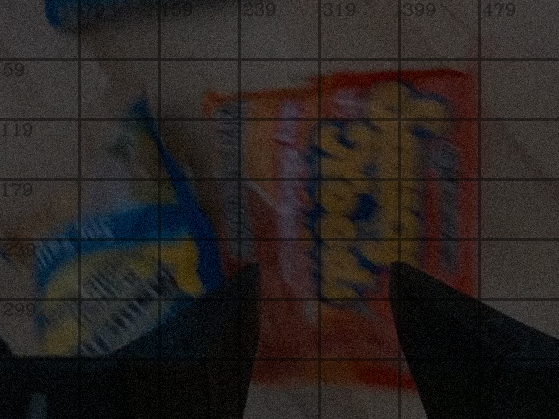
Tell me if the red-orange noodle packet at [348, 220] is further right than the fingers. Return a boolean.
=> true
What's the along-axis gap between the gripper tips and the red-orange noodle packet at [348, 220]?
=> 2.5 in
